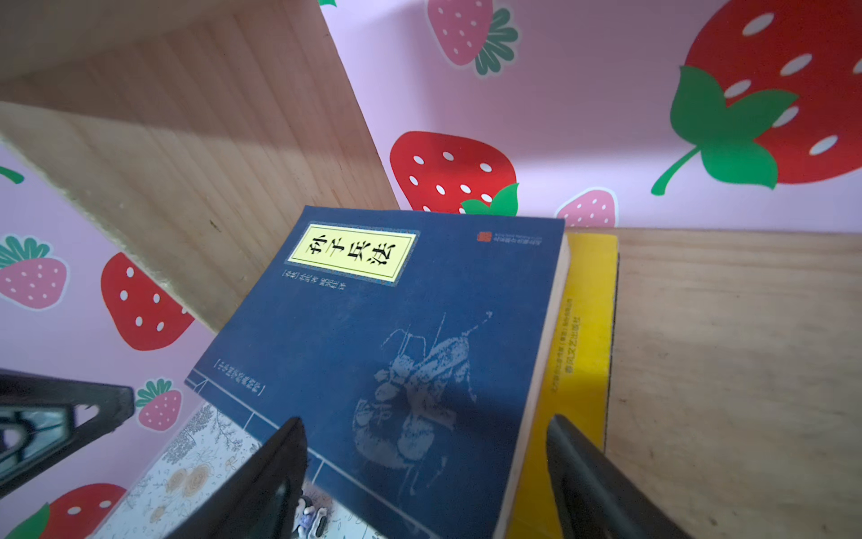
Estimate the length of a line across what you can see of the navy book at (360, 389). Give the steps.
Real span ≈ 13.6 cm
Endpoints: (335, 501), (403, 210)
Apparent span = sqrt((403 - 335)^2 + (501 - 210)^2) = 299 px
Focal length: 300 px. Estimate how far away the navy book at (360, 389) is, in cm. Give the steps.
Distance from the camera = focal length * real span / apparent span = 300 * 13.6 / 299 = 13.6 cm
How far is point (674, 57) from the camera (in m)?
0.249
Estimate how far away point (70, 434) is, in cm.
15.0
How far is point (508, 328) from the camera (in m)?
0.122
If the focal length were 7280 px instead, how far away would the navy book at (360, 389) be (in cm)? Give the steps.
Distance from the camera = focal length * real span / apparent span = 7280 * 13.6 / 299 = 331.1 cm
